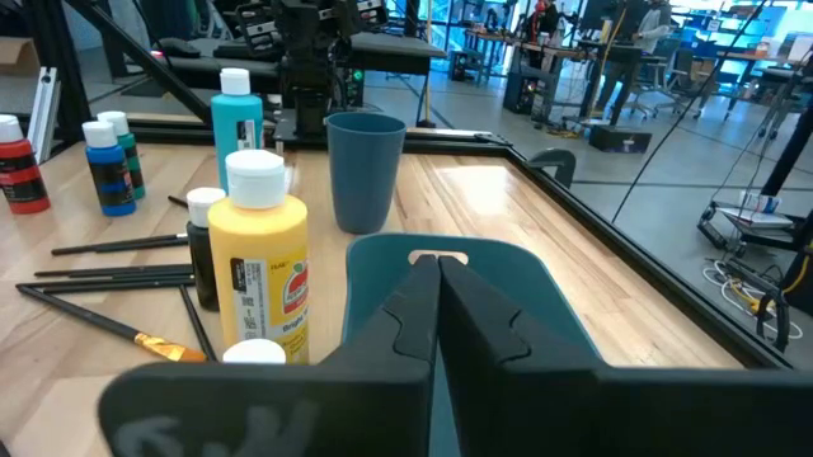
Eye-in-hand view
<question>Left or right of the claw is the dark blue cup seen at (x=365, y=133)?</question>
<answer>Left</answer>
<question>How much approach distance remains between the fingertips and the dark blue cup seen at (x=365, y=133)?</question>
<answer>About 314mm</answer>
